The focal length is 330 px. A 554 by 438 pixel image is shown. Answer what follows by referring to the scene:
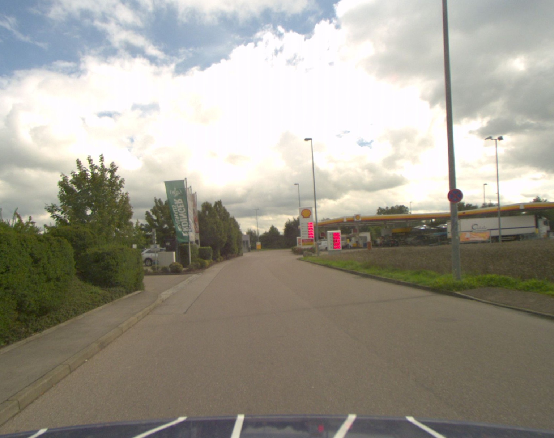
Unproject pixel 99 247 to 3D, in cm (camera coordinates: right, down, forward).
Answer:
(-639, 99, 1112)

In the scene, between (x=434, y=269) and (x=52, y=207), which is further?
(x=52, y=207)

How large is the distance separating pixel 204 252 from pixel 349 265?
13.0 m

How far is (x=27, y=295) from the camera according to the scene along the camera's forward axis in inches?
185

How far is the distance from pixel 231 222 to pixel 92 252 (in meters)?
30.3

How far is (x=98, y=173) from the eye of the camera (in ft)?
69.4

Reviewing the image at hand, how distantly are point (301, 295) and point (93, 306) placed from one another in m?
6.27

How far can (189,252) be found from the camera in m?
24.3

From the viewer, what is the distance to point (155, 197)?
107 ft

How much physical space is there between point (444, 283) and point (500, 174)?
3704 centimetres

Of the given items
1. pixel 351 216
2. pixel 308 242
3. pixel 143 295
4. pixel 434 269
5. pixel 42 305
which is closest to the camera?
pixel 42 305

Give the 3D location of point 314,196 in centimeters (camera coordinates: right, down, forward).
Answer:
(353, -222, 3428)

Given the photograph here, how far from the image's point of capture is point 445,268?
13318mm

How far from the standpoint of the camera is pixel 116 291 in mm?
8971

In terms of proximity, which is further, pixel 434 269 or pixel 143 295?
pixel 434 269

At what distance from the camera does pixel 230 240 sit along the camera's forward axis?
38.0 meters

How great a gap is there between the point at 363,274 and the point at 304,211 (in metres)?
36.0

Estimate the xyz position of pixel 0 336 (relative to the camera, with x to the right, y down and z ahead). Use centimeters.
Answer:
(-388, 162, 406)

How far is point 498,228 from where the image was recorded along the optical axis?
180 feet

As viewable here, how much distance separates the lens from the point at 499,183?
134 ft

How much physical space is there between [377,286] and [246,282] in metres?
5.61

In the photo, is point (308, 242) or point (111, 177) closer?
point (111, 177)

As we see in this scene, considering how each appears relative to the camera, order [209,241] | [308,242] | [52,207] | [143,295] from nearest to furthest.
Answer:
1. [143,295]
2. [52,207]
3. [209,241]
4. [308,242]
